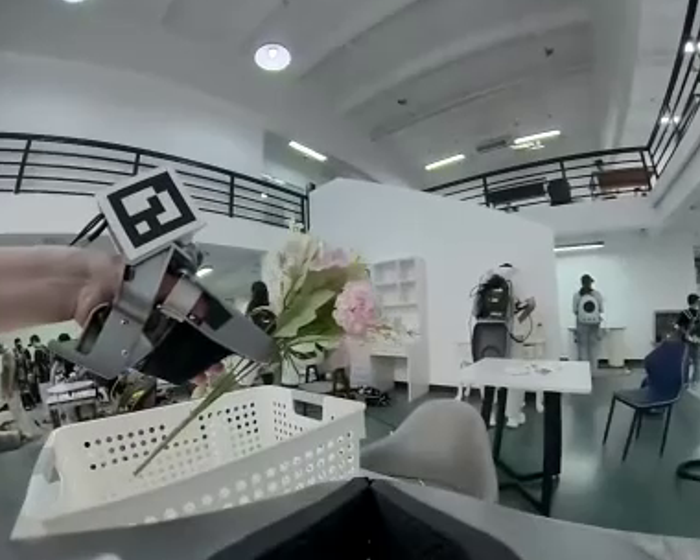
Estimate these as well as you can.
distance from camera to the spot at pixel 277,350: 0.24 metres
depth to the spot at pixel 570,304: 4.27 metres
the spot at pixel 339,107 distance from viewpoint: 6.29 metres
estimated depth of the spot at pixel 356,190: 4.64 metres
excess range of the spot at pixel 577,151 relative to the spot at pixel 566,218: 2.25 metres
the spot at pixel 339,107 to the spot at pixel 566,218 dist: 5.31 metres
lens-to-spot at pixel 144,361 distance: 0.22 metres
